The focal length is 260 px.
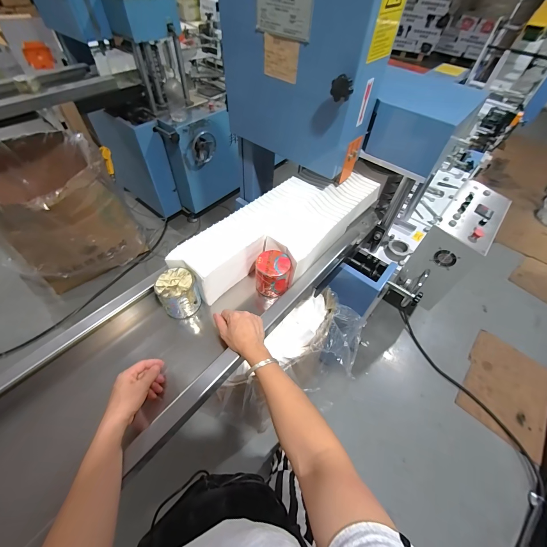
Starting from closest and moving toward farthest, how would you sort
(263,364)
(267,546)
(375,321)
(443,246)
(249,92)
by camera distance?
(267,546), (263,364), (249,92), (443,246), (375,321)

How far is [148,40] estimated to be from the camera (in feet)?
4.309

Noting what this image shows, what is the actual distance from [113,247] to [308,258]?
4.750 ft

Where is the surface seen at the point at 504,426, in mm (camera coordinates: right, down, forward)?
(1066, 706, 1202)

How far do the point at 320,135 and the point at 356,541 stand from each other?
741mm

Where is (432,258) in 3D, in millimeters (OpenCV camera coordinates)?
(727, -71, 1195)

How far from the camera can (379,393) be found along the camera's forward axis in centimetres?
133.4

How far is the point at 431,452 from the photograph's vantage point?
118.0cm

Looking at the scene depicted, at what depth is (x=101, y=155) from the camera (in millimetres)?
1371

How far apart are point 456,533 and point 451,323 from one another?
0.949m

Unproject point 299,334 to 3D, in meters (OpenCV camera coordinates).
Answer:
(0.087, 0.201, 0.858)

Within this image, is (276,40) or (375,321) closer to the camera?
(276,40)

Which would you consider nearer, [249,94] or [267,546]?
[267,546]

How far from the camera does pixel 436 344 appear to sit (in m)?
1.529

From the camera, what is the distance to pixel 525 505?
105.6cm

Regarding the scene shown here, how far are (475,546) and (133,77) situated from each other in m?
2.650

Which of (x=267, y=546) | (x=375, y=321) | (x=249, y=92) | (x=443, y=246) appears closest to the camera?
(x=267, y=546)

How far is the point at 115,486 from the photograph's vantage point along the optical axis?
37.5 cm

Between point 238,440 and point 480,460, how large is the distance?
1.065 m

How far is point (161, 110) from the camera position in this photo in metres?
1.514

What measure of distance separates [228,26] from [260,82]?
141 mm

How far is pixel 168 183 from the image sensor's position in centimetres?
178.5
